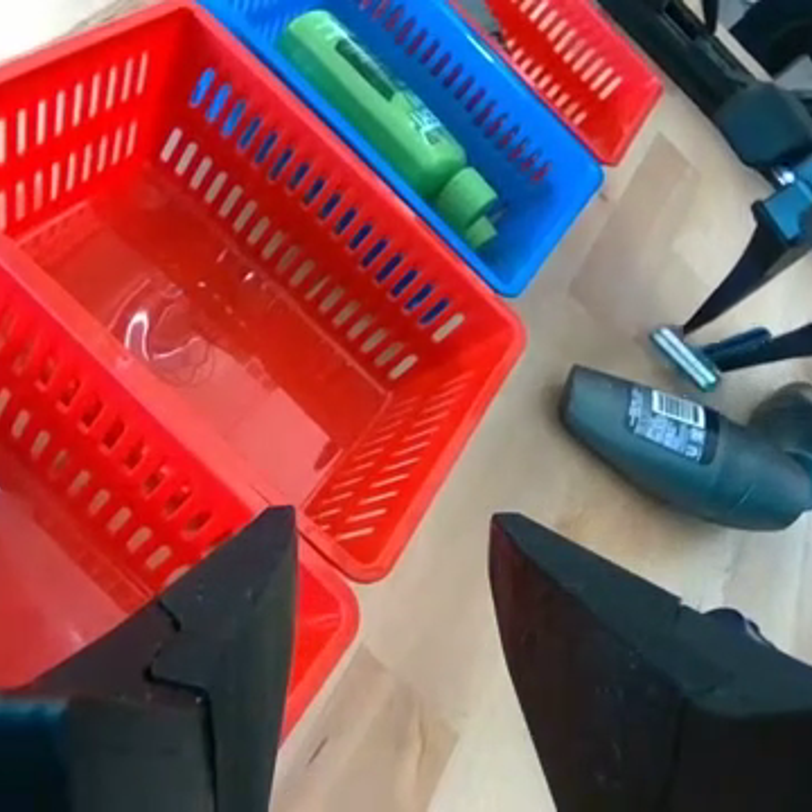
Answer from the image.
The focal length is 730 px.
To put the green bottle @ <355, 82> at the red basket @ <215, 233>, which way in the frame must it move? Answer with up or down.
down
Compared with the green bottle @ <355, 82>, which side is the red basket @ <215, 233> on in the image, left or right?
left
